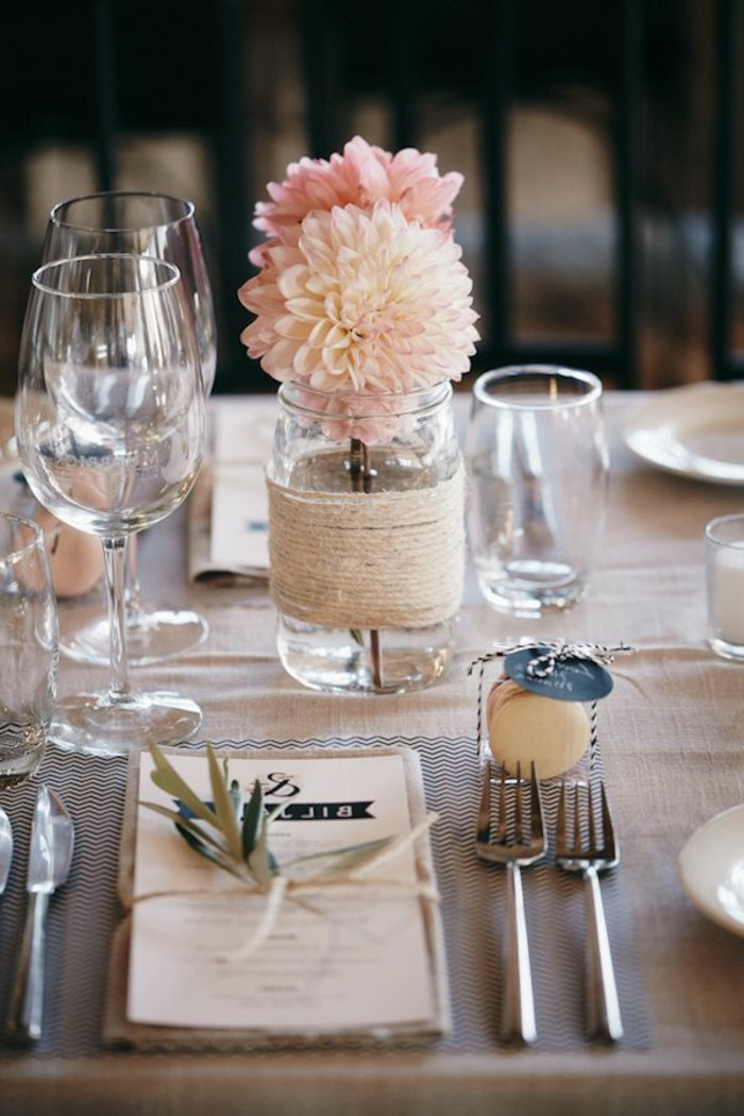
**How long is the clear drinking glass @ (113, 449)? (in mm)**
215 mm

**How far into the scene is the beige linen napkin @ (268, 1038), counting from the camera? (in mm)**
846 mm

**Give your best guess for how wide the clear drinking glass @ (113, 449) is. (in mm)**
81 mm

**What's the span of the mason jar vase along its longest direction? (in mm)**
140 mm

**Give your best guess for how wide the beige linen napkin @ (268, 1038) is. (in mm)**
126 mm

